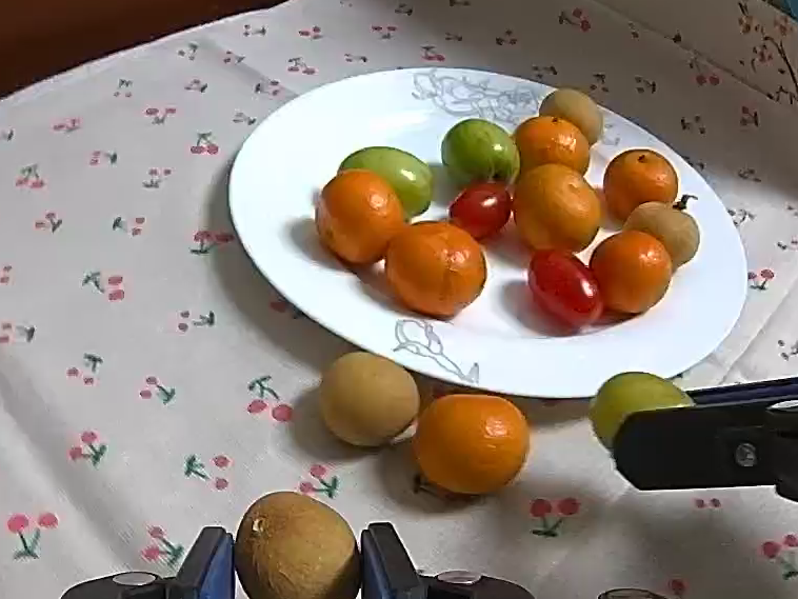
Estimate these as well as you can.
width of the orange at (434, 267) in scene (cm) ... 3
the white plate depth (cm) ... 25
